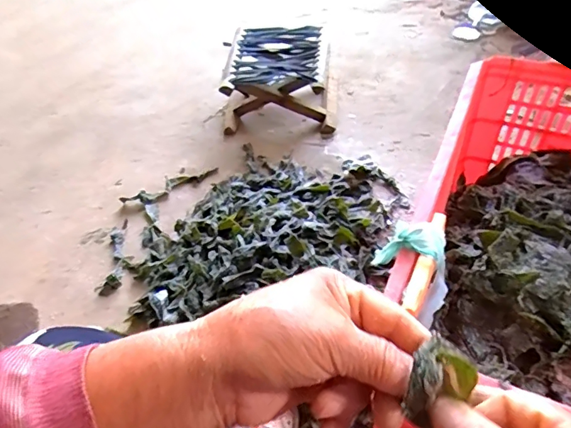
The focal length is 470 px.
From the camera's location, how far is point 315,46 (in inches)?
41.53

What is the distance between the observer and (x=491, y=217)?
0.615 m

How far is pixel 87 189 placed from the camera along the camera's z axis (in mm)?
1026

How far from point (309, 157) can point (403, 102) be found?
318mm

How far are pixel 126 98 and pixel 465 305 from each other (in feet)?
3.132

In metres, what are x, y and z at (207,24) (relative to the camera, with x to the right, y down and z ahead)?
(-0.291, -0.702, 1.729)

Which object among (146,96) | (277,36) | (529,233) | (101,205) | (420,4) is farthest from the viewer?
(420,4)

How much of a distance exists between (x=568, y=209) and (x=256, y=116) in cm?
70.5

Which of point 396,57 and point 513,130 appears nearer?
point 513,130

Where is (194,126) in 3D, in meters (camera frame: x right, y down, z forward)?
(-0.221, -0.212, 1.133)

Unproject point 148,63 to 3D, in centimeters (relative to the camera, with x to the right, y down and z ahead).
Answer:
(-37.7, -41.3, 128.1)

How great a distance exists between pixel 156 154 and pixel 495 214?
2.423 ft

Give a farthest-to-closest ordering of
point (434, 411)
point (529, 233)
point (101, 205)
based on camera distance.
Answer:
point (101, 205)
point (529, 233)
point (434, 411)

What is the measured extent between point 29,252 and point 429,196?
778 mm

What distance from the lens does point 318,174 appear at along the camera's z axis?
3.129ft

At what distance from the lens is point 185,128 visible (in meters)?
1.129

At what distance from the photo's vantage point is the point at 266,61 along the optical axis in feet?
3.422

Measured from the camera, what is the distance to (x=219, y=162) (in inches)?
40.62

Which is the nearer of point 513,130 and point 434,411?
point 434,411

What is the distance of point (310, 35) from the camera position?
1102 mm

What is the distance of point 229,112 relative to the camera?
1121 millimetres

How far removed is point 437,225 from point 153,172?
71.2cm
